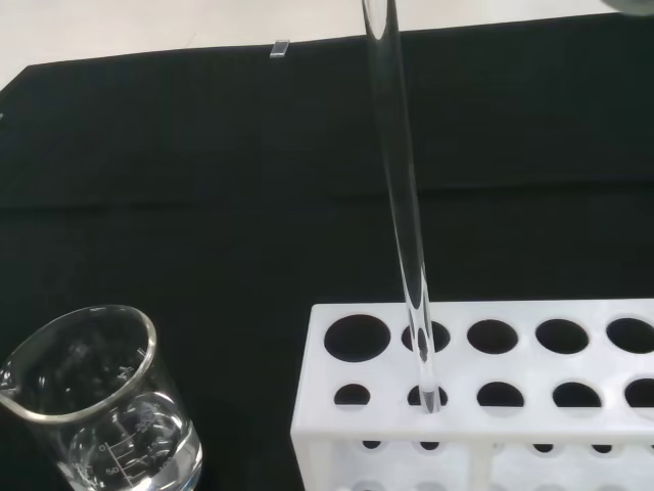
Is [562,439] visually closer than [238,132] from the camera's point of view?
Yes

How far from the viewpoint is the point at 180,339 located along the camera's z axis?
414mm

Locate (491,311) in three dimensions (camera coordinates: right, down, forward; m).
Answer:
(0.072, 0.029, 0.281)

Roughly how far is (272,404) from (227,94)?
42.2cm

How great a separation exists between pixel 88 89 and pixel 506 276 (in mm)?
556

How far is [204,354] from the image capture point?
0.40m

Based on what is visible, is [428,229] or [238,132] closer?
[428,229]

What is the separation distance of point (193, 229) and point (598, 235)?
0.30m

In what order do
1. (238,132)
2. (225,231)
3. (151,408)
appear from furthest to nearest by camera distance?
(238,132)
(225,231)
(151,408)

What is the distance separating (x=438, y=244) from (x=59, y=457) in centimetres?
28.1

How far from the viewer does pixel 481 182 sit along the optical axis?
506 millimetres

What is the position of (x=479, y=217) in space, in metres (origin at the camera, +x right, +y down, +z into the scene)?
(0.113, -0.022, 0.472)

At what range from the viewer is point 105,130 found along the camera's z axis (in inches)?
25.85

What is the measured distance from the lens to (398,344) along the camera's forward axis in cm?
27.3

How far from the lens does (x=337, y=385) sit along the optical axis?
261 mm

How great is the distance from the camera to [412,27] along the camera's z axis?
0.77 metres

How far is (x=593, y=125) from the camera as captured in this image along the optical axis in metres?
0.55

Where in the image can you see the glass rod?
(401, 215)
